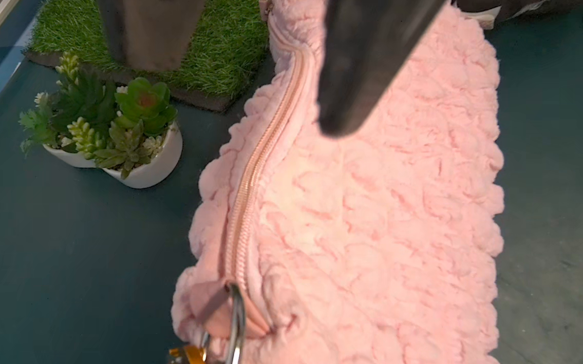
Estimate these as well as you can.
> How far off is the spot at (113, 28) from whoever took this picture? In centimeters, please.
Somewhere near 6.5 cm.
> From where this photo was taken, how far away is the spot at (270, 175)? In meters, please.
Somewhere near 0.131 m.
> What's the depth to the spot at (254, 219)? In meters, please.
I'd estimate 0.123 m.
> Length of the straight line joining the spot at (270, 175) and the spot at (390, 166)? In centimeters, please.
Best guess: 7.3 cm.
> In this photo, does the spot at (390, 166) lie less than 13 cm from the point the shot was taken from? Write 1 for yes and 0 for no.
0
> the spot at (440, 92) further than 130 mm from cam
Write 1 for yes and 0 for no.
1
